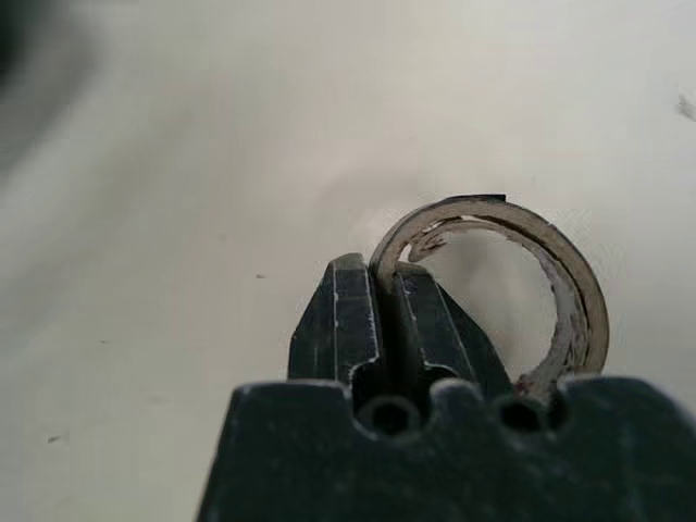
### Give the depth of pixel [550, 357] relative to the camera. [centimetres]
Seen from the camera, pixel [550, 357] lies at a depth of 9.4 cm.

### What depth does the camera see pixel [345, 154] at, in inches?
Looking through the camera, pixel [345, 154] is about 4.9 in away.

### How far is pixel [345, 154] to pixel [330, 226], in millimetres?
The segment joining pixel [345, 154] and pixel [330, 226] has a length of 24 mm.

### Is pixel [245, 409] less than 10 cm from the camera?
Yep

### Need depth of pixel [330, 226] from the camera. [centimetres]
Pixel [330, 226] has a depth from the camera of 11.3 cm.

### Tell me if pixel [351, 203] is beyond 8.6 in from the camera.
Nope

